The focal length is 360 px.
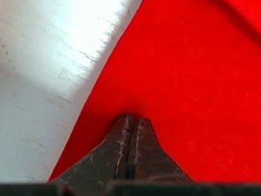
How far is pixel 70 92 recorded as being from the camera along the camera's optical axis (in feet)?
0.484

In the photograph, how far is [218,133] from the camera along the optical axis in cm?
16.0

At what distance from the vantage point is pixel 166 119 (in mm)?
154

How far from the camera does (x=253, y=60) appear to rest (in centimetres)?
15.7

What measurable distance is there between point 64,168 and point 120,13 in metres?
0.069

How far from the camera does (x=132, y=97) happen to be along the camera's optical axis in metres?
0.151

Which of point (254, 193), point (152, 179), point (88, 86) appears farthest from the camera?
point (88, 86)

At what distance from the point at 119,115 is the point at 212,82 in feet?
0.142

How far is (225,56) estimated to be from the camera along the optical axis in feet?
0.506

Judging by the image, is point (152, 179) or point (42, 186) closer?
point (42, 186)

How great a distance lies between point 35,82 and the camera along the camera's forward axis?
14.4 centimetres

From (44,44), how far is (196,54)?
6.3cm

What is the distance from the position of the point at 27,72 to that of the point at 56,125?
0.080ft

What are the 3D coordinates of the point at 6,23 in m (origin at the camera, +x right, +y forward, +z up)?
(-0.048, 0.138, 0.029)

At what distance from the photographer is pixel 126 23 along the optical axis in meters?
0.148

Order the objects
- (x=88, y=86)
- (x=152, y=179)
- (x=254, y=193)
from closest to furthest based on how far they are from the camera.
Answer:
1. (x=254, y=193)
2. (x=152, y=179)
3. (x=88, y=86)

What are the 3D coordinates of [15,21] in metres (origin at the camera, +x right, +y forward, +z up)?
(-0.044, 0.139, 0.030)

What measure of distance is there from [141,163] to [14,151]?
7.3cm

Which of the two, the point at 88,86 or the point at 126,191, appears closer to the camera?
the point at 126,191

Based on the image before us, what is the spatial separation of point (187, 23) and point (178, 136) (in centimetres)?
4.9

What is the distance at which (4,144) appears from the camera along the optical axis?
0.145 metres

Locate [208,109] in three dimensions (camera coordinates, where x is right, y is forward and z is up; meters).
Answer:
(0.034, 0.156, -0.005)

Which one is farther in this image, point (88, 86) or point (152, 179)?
point (88, 86)
